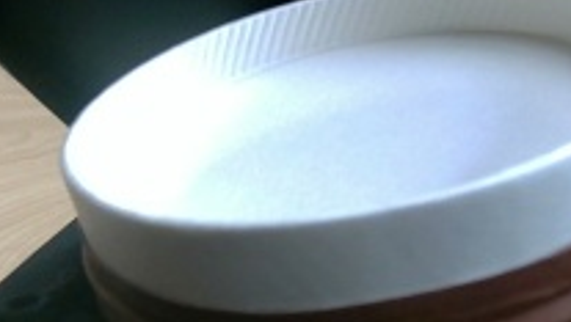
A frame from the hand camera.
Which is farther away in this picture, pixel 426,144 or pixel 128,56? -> pixel 128,56
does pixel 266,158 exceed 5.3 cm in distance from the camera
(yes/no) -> yes
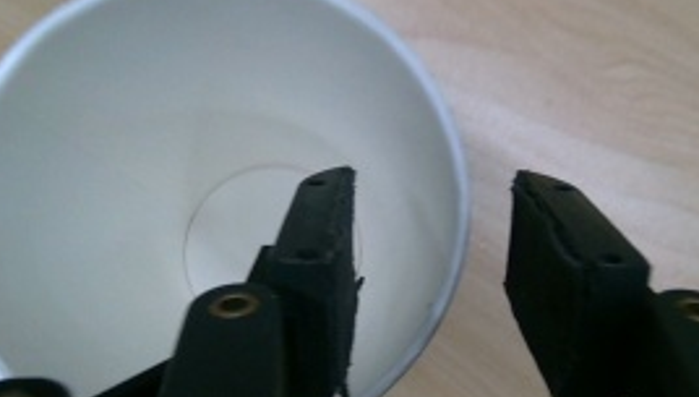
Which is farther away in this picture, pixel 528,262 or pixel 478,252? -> pixel 478,252
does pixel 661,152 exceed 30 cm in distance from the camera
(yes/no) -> no
